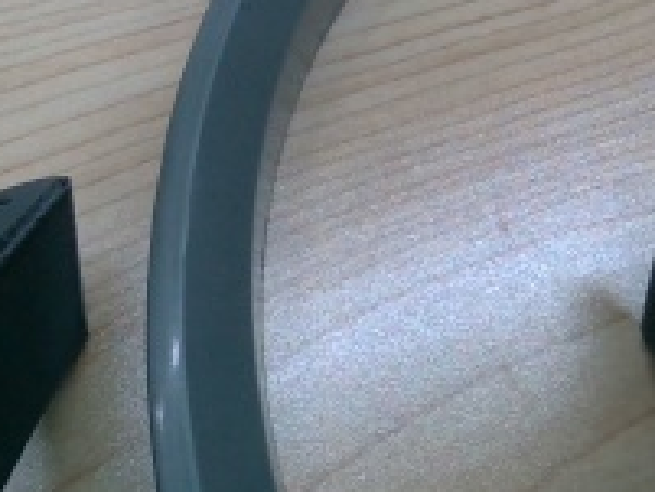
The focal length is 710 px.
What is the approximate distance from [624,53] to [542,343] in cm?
5.8

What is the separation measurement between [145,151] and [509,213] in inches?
2.35

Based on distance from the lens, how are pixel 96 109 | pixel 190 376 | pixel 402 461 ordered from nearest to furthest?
pixel 190 376 < pixel 402 461 < pixel 96 109

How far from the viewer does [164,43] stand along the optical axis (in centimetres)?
12.4

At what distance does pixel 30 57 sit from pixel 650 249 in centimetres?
10.9

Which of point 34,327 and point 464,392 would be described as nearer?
point 34,327

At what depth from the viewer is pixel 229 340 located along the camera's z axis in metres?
0.073

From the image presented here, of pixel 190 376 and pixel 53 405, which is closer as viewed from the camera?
pixel 190 376

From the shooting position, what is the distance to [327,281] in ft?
0.352

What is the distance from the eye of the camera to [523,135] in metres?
0.119

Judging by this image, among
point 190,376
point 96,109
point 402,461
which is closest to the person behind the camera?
point 190,376

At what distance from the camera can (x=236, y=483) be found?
0.223 feet

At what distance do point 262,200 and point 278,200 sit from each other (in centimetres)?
2.7

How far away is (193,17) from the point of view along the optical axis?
0.414ft

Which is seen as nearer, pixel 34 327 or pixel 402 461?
pixel 34 327

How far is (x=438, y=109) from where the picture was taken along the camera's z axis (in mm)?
120

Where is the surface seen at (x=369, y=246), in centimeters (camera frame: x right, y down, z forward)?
(0.6, 0.0, 11.0)

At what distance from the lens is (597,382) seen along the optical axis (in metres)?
0.103

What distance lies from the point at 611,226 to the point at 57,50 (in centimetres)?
9.9

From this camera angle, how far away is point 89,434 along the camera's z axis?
9.7 centimetres

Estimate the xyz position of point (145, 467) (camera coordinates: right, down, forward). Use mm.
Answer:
(-24, 30, 96)

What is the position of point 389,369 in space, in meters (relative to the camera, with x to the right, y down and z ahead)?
(0.009, 0.017, 0.102)

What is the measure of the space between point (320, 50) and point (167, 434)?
0.078 metres
